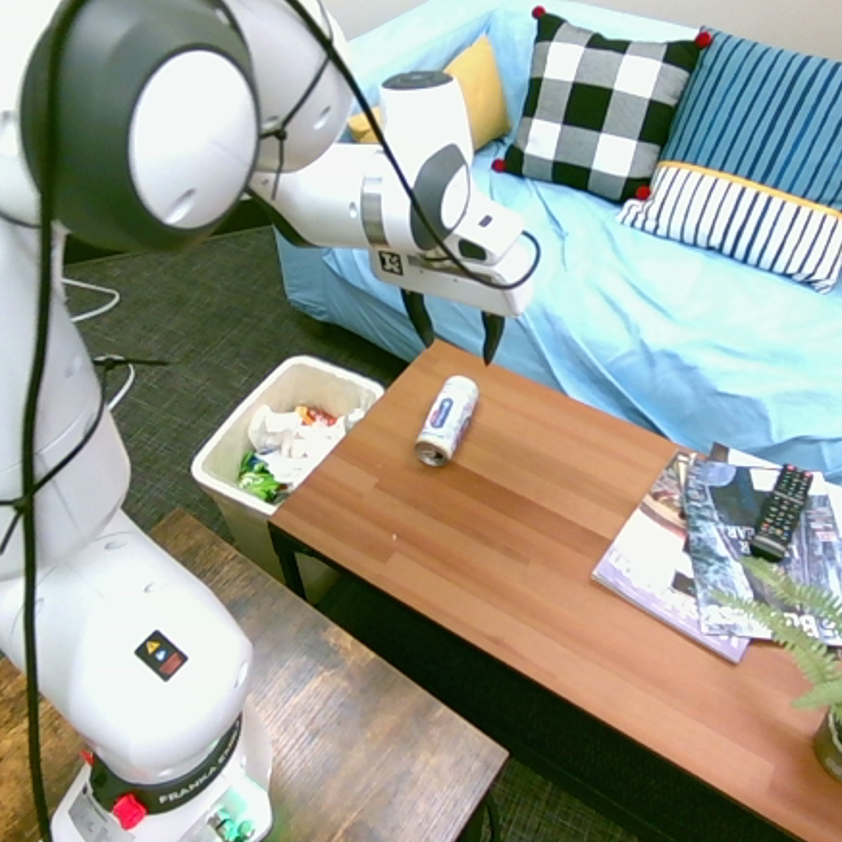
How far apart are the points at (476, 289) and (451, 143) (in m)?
0.18
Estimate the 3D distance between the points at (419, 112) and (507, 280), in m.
0.20
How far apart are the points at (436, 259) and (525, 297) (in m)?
0.10
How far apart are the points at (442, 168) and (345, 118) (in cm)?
19.7
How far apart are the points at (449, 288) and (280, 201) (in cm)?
25.2
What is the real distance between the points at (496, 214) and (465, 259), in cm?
5.6
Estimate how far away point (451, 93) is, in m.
0.72
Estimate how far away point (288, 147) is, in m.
0.49
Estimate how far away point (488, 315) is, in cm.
87.8
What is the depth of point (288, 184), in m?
0.68
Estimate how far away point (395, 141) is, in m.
0.69
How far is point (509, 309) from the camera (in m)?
0.84
